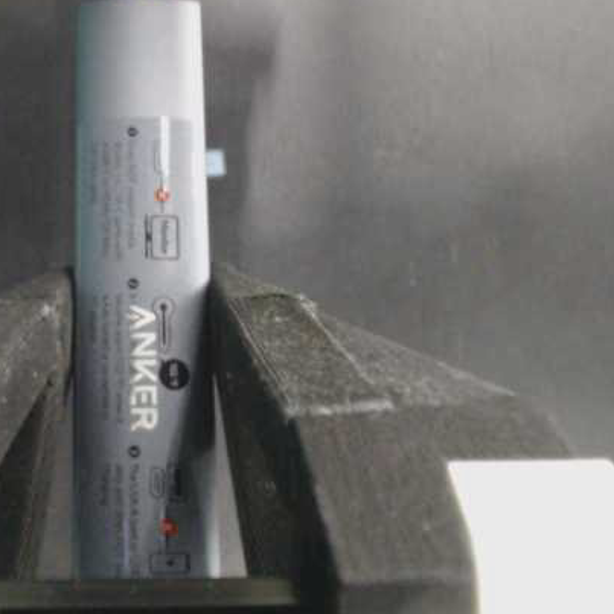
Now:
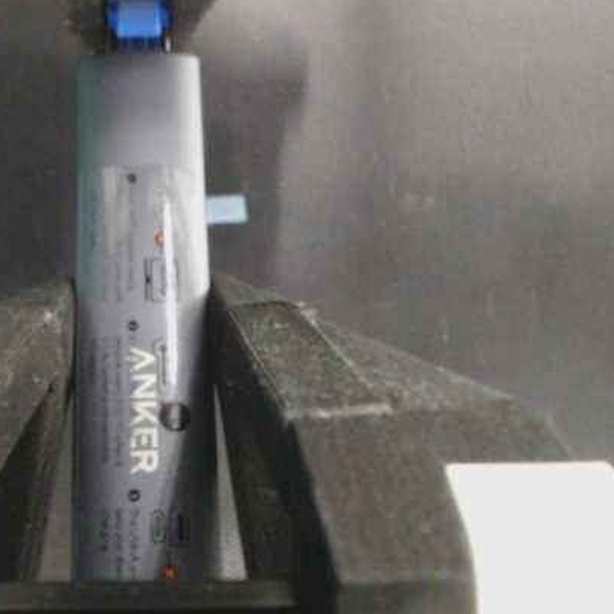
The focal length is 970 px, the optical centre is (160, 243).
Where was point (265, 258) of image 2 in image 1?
[239, 213]
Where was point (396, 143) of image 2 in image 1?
[365, 103]
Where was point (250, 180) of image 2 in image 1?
[224, 138]
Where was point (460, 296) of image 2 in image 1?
[427, 248]
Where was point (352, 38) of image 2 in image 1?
[322, 1]
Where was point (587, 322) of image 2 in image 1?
[548, 272]
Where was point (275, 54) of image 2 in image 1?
[247, 16]
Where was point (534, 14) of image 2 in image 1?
out of view
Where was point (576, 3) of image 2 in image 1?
out of view
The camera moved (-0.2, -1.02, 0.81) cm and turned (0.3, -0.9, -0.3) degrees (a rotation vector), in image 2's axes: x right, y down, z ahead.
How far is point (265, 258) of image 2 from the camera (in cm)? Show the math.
Match in image 1: (239, 213)
Lens distortion: small
With the camera's turn undone = (239, 213) rotated by (-0.3, 0.9, 0.3) degrees = (254, 218)
Parallax in y = 218 - 258 = -40 px
Pixels from centre = 218 - 243 = -25 px
Depth = (focal length · move down - pixels from centre · move ahead) / parallax = (970 · (-1.02) - (-25) · 0.81) / (-40) = (-989.4 - (-20.25)) / (-40) = -969.15 / (-40) = 24.2 cm
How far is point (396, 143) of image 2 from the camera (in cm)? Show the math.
Match in image 1: (365, 103)
Lens distortion: small
With the camera's turn undone = (365, 103) rotated by (-0.3, 0.9, 0.3) degrees = (382, 109)
Parallax in y = 109 - 143 = -34 px
Pixels from centre = 109 - 243 = -134 px
Depth = (focal length · move down - pixels from centre · move ahead) / parallax = (970 · (-1.02) - (-134) · 0.81) / (-34) = (-989.4 - (-108.54)) / (-34) = -880.86 / (-34) = 25.9 cm
